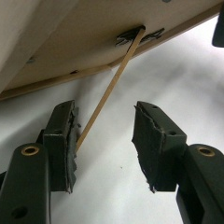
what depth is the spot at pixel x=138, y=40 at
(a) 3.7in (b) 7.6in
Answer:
(a)
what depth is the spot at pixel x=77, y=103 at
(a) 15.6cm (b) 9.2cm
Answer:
(a)
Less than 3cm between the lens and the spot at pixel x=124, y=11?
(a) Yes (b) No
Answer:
(b)
